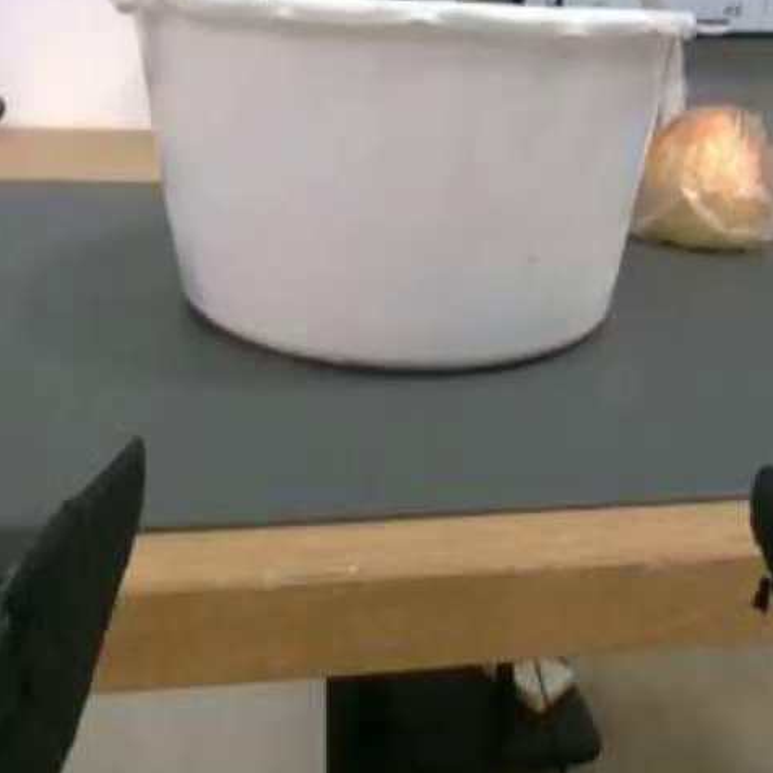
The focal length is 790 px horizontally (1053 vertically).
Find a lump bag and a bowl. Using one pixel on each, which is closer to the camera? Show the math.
Lump bag: at (705, 177), depth ~ 44.0 cm
Bowl: at (397, 163), depth ~ 26.1 cm
Comparison: 26.1 < 44.0
Closer: bowl
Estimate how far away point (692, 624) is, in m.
0.22
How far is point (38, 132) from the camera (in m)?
0.73
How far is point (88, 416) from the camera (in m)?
0.26
